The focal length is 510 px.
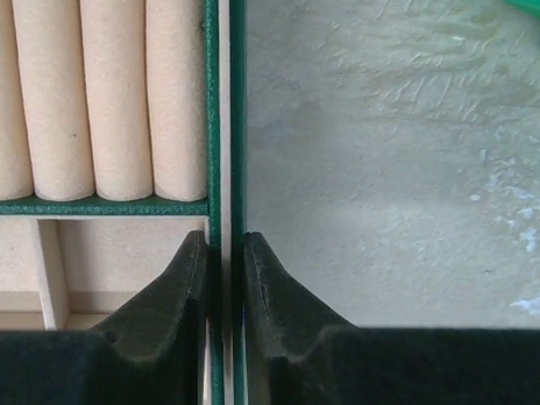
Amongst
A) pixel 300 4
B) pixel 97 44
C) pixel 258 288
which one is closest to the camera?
pixel 258 288

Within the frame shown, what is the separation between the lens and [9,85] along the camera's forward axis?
0.125 metres

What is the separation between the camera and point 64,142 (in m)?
0.129

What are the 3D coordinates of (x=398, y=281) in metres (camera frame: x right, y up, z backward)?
(0.049, -0.030, -0.202)

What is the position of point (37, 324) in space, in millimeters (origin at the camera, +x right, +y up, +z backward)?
(-81, -43, -171)

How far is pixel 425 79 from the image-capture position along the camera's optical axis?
177 millimetres

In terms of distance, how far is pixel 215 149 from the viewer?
128 millimetres

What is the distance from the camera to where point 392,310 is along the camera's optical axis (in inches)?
8.10

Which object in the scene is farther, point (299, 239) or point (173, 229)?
point (299, 239)

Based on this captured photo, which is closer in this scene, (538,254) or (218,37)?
(218,37)

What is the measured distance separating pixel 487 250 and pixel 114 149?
0.474 ft

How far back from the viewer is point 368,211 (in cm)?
19.2

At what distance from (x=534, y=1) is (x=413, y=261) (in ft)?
0.338

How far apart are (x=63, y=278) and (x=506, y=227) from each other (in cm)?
16.5

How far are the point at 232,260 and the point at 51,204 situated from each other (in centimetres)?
5.2

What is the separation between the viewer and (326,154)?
0.184m

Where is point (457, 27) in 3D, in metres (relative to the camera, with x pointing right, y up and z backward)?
(0.062, 0.059, -0.172)

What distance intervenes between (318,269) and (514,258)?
0.075 m

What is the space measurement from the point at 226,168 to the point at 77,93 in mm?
43

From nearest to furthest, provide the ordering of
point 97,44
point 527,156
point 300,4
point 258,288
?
point 258,288, point 97,44, point 300,4, point 527,156

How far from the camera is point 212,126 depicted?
0.415ft

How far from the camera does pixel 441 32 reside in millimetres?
172
